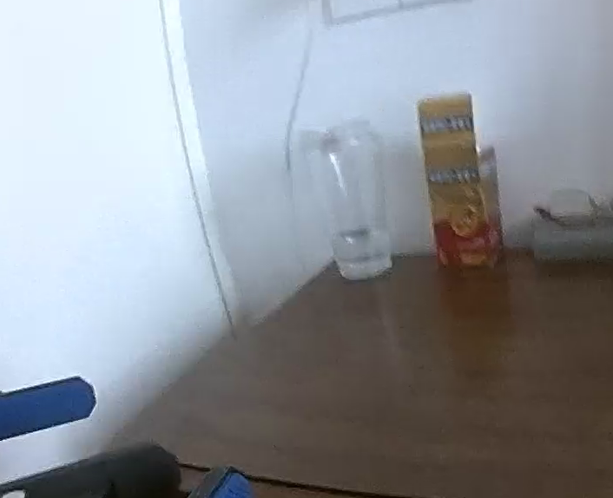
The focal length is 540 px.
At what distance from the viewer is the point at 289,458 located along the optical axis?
1.026 feet

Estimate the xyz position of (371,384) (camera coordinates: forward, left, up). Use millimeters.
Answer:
(371, -45, -97)

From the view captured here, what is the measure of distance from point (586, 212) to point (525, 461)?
36.2 centimetres

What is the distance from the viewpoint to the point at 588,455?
0.780ft

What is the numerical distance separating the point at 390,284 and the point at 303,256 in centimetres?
19.6

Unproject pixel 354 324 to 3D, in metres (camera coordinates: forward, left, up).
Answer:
(0.477, -0.043, -0.067)

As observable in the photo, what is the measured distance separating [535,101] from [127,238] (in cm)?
49.4

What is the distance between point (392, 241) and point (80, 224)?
375mm

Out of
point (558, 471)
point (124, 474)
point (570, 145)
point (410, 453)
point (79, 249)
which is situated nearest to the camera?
point (124, 474)

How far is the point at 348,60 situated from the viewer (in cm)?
60.4

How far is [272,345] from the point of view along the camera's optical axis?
18.76 inches

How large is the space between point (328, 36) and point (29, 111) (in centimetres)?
35.1

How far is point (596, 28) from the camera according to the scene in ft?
1.51

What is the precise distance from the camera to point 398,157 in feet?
2.01

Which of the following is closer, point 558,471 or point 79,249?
point 558,471

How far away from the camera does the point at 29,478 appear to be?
11.4 centimetres

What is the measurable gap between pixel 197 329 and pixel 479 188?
1.403 ft

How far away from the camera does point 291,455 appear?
314mm

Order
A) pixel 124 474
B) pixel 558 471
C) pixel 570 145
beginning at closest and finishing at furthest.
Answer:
pixel 124 474, pixel 558 471, pixel 570 145

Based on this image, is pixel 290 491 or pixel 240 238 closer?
pixel 290 491

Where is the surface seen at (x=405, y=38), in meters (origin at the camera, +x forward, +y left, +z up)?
(0.563, -0.099, 0.239)

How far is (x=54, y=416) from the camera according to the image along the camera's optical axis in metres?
0.21
